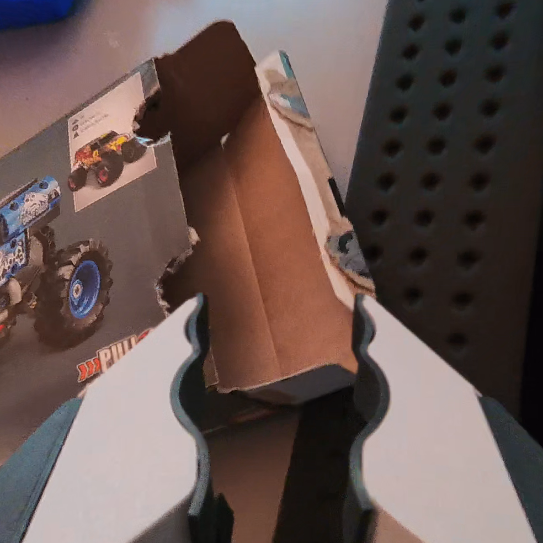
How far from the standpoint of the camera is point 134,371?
0.098 metres

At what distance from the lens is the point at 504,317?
0.672ft

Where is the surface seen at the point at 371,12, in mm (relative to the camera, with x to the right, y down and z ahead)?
(69, -170, 340)

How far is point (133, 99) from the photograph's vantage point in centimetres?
25.6

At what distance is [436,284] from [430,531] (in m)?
0.175

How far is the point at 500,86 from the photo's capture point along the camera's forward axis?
10.09 inches

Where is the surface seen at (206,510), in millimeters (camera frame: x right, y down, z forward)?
(-11, 41, 70)

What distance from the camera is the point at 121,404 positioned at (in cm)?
8.7

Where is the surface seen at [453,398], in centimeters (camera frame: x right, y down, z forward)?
(3.7, 2.7, 8.7)

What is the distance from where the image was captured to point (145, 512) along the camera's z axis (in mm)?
64

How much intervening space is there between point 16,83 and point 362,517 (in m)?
0.532

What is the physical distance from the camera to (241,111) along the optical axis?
296mm

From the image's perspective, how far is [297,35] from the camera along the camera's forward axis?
0.358 metres

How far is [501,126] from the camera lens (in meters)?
0.246
